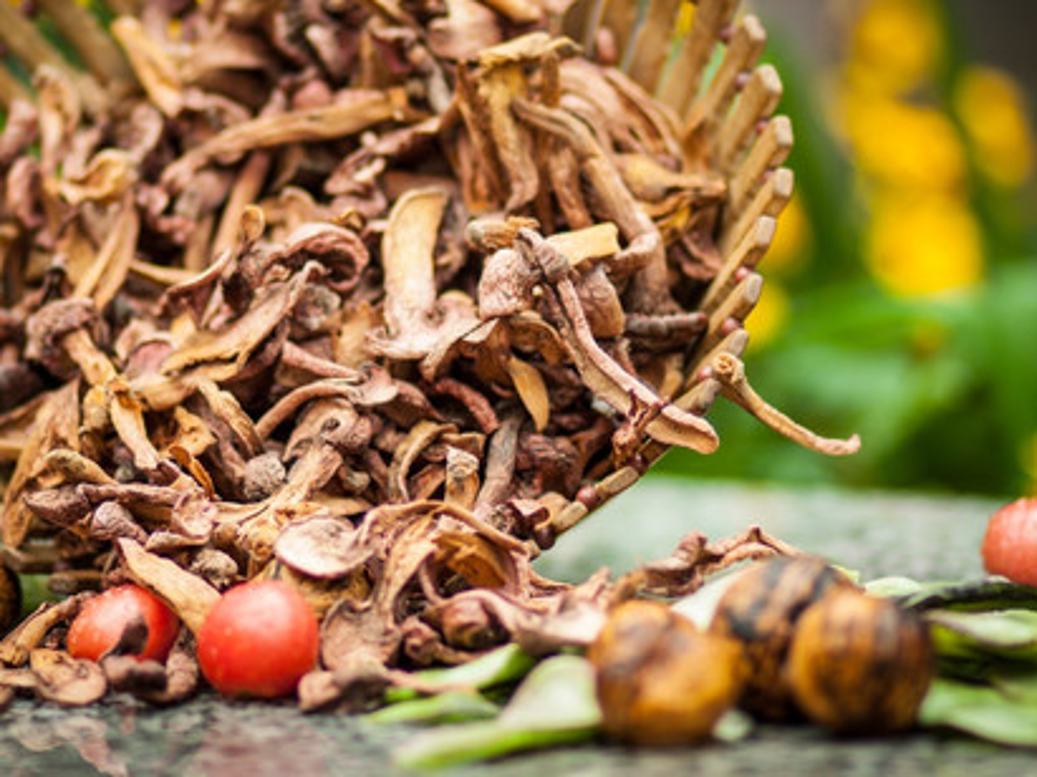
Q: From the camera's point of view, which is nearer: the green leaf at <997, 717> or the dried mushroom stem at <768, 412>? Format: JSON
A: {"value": "green leaf"}
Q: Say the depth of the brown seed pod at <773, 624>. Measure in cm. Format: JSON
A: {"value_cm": 35.1}
